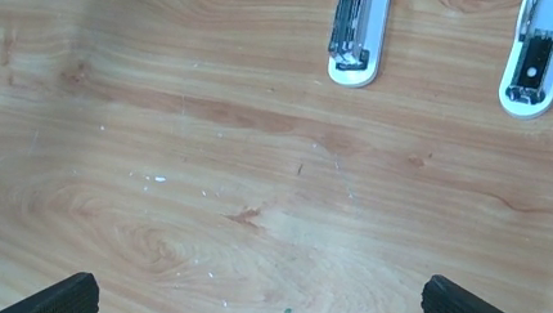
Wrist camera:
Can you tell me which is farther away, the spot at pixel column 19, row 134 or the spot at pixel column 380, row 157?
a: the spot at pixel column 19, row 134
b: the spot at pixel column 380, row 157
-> a
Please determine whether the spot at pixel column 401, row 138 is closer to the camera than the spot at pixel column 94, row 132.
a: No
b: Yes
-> b
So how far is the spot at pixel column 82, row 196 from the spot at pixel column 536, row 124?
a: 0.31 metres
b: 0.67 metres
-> a
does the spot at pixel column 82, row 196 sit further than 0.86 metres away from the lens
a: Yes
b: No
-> b
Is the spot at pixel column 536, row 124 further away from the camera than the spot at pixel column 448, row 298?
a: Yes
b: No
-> a
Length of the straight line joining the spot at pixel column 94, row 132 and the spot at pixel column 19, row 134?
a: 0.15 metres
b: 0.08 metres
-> b
